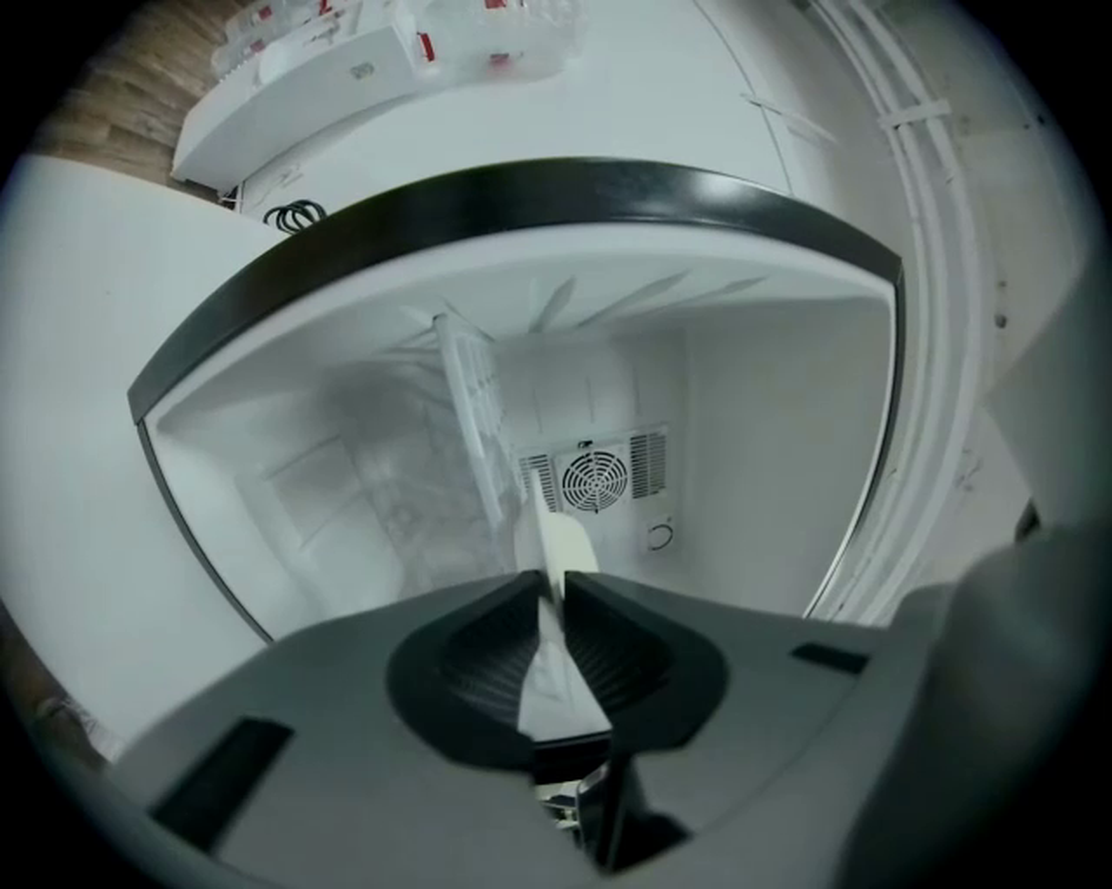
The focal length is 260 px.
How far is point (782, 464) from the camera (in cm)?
17.9
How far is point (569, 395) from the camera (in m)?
0.278
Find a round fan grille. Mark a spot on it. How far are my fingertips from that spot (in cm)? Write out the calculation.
Where the fingertips would meet: pixel (571, 562), depth: about 11.0 cm
Round fan grille: pixel (596, 480), depth: about 30.1 cm
Ahead = object depth - fingertip depth = 30.1 - 11.0 = 19.1 cm
Right of the fingertips: about 4.3 cm
Down from the fingertips: about -0.9 cm
Distance = sqrt(ahead^2 + right^2 + down^2) = sqrt(19.1^2 + 4.3^2 + (-0.9)^2) = 19.6 cm
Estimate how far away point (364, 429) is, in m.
0.247
